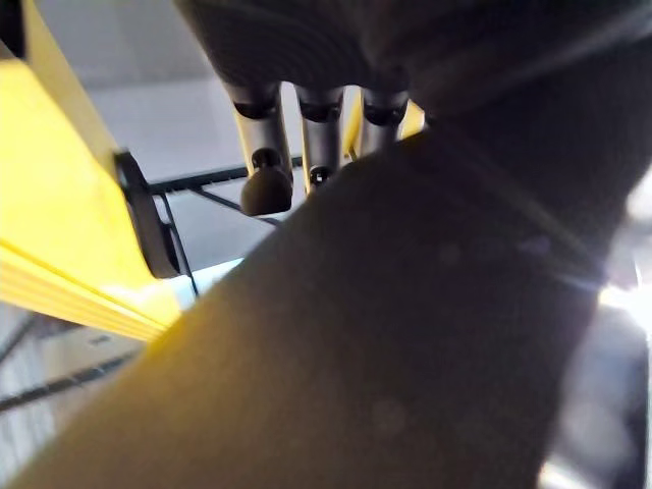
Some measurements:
* **pixel (592,299) depth (from camera):** 0.047 metres
* **pixel (267,206) depth (from camera):** 0.154 metres
* **pixel (375,270) depth (from camera):** 0.050 metres
* **pixel (636,62) depth (from camera):** 0.044 metres
* **pixel (488,31) depth (from camera):** 0.039 metres
* **pixel (276,370) depth (from camera):** 0.045 metres
* **measured distance pixel (592,299) to pixel (636,62):** 0.034 metres
* **camera range to pixel (381,182):** 0.055 metres
